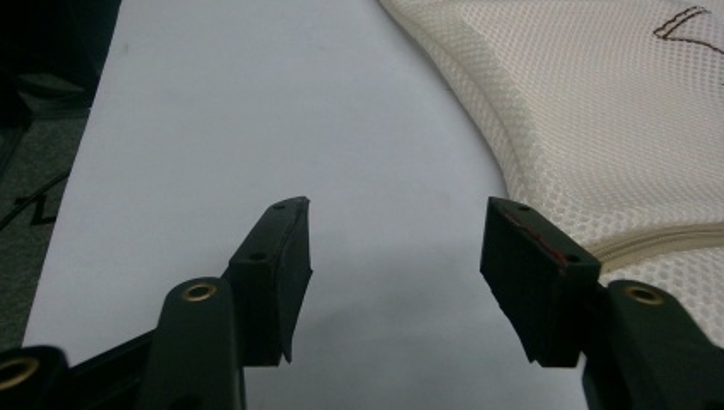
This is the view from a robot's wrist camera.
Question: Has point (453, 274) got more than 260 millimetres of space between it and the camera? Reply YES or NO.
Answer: NO

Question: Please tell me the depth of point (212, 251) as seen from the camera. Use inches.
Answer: 5.4 inches

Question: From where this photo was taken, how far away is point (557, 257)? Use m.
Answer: 0.072 metres

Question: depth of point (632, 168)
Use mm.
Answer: 174 millimetres

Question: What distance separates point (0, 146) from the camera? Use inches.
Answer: 29.3 inches

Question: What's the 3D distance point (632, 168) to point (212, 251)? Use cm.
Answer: 19.0 centimetres

